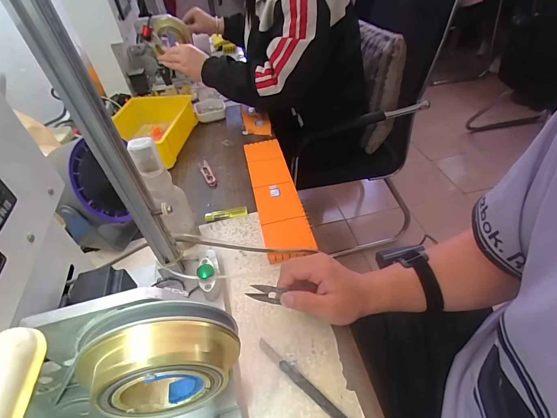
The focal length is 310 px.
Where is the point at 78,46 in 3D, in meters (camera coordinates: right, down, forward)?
(-0.476, -0.386, 0.765)

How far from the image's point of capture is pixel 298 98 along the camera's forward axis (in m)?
0.818

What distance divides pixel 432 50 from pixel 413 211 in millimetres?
800

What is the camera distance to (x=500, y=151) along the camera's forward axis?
155.1 cm

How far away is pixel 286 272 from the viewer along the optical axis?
394 millimetres

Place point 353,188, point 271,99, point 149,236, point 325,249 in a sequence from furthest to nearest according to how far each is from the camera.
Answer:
point 353,188, point 325,249, point 271,99, point 149,236

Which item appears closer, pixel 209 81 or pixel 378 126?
pixel 209 81

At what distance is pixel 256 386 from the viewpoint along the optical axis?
0.369 m

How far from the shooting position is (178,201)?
49.4 centimetres

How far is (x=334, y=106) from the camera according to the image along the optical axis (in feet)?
3.058

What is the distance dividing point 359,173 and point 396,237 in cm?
38.2

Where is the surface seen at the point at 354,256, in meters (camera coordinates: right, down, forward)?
(0.316, 0.197, 1.295)

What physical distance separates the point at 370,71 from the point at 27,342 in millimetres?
993

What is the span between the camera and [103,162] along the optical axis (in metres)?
0.325

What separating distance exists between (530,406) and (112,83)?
39.87 inches

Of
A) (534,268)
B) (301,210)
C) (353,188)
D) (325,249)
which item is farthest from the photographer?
(353,188)

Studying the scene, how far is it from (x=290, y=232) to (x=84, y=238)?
33.5 centimetres

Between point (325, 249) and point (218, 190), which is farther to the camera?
point (325, 249)

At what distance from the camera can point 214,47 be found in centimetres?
110.2

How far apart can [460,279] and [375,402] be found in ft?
0.605

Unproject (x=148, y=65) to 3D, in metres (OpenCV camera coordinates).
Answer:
(-0.365, -0.404, 0.903)

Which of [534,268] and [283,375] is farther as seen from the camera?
[283,375]

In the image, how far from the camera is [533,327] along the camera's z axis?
271 mm
